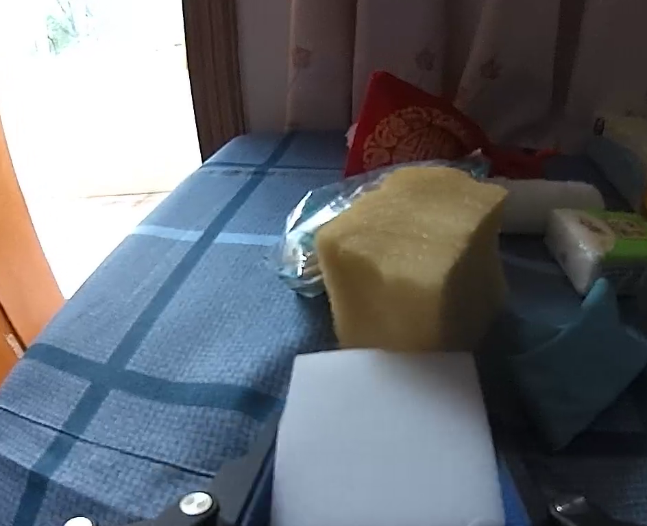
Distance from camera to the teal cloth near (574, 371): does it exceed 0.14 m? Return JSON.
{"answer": false}

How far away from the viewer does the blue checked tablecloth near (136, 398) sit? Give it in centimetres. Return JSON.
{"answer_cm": 14.0}

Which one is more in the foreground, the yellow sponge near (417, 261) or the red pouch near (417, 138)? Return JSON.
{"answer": "yellow sponge"}

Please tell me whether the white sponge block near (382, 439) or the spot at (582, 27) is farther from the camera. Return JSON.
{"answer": "spot at (582, 27)"}

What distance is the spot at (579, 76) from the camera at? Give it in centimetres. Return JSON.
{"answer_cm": 30.3}

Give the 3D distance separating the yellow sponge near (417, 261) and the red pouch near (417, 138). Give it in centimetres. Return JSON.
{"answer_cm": 14.2}

